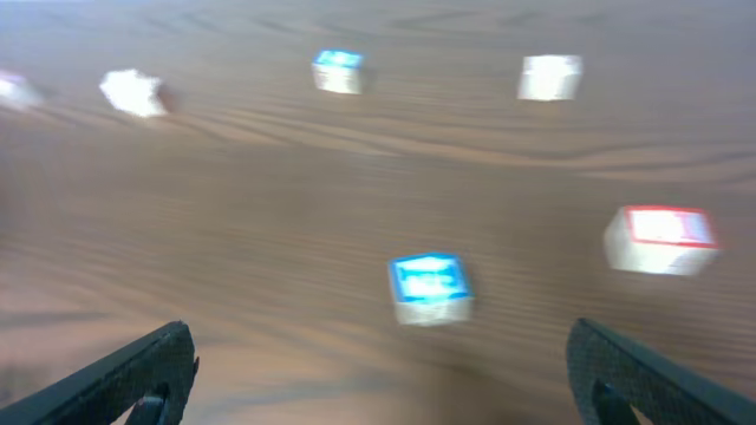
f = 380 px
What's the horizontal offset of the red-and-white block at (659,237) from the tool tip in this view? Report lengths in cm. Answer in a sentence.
Lining my fingers up with the red-and-white block at (659,237) takes a sideways move of 16.5 centimetres to the right.
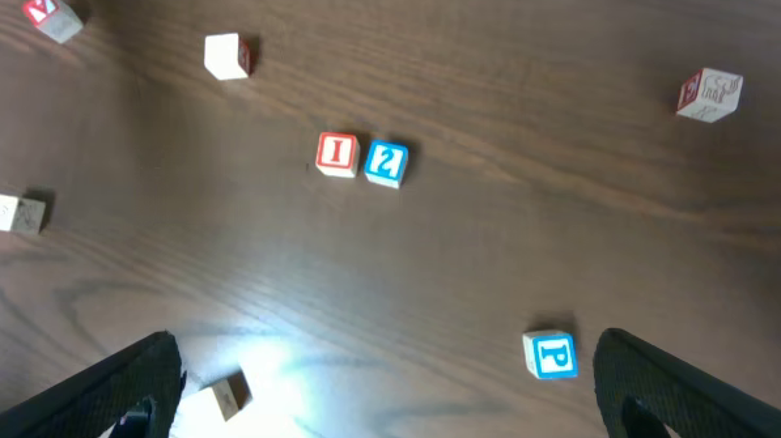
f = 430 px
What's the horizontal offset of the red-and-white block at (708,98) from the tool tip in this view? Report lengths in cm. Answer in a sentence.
Lining my fingers up with the red-and-white block at (708,98) takes a sideways move of 25.9 centimetres to the right.
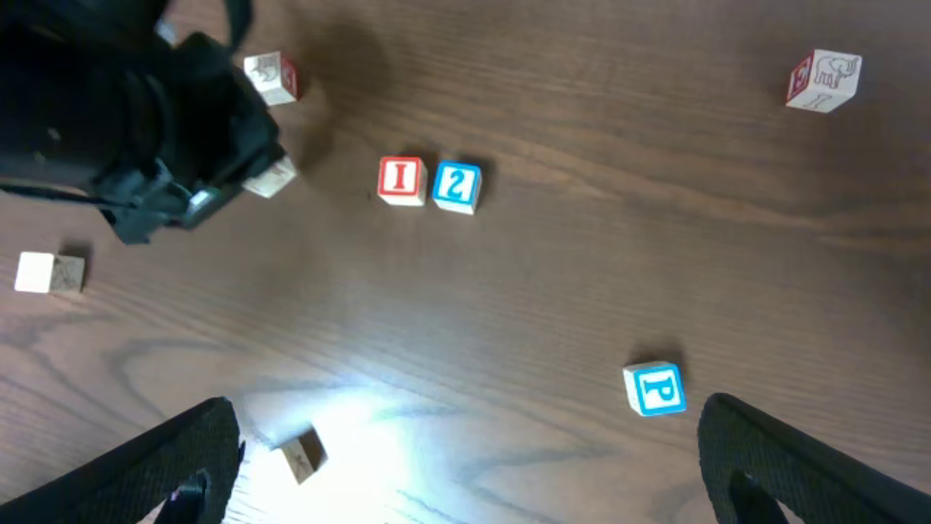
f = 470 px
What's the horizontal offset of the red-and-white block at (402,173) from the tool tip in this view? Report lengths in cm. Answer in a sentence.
Lining my fingers up with the red-and-white block at (402,173) takes a sideways move of 4.5 centimetres to the left.
